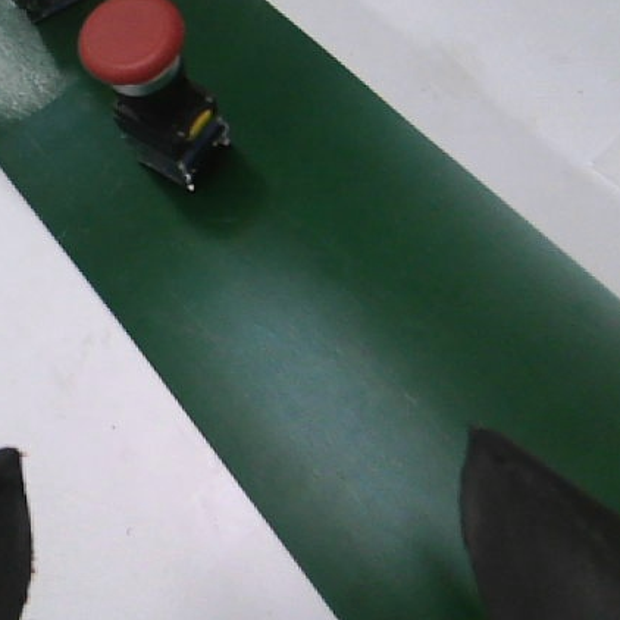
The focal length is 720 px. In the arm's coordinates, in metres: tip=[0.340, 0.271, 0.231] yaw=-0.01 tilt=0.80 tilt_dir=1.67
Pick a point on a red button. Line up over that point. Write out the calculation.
Red button: at (141, 74)
Going straight down, the gripper lands at: (302, 568)
Error right in the image ~ -0.043 m
Error up in the image ~ 0.153 m
Image right, in the arm's axes = (cos(yaw), sin(yaw)) = (cos(-0.01), sin(-0.01)) = (1.000, -0.010)
Image up, in the arm's axes = (-sin(yaw), cos(yaw)) = (0.010, 1.000)
Move = error right * image right + error up * image up = -0.043 * (1.000, -0.010) + 0.153 * (0.010, 1.000) = (-0.041, 0.153) m
New position = tip + move = (0.340, 0.271) + (-0.041, 0.153) = (0.299, 0.424) m
Length of the move = sqrt((-0.041)**2 + 0.153**2) = 0.158 m
Lined up before the move (within 0.02 m)? 0.158 >= 0.02, so no
